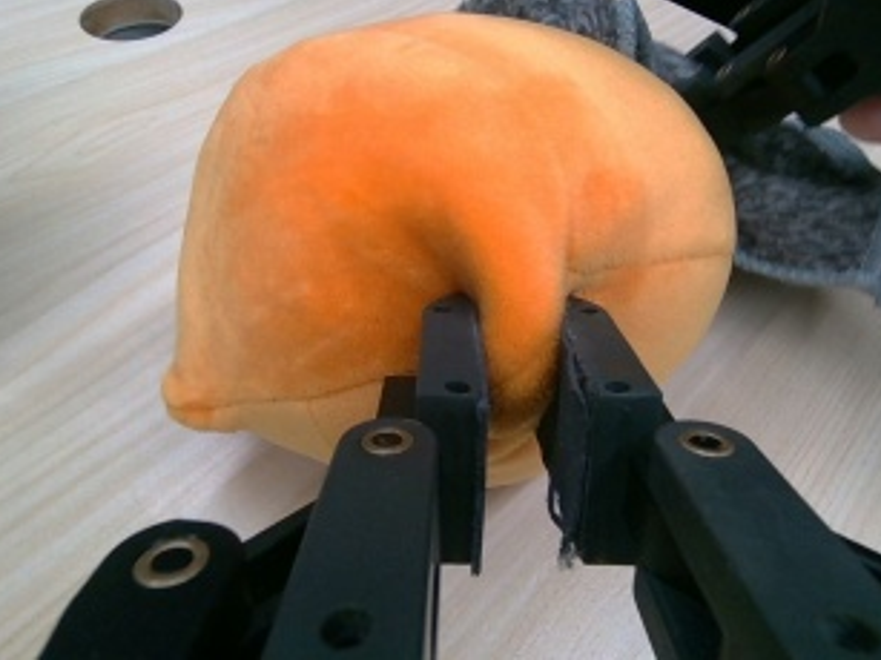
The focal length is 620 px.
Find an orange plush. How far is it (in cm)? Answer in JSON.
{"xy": [451, 216], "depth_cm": 8.7}
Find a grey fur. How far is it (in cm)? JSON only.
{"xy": [810, 202], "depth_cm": 18.2}
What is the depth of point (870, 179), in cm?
18.1
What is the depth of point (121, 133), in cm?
26.4
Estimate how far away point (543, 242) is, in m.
0.086
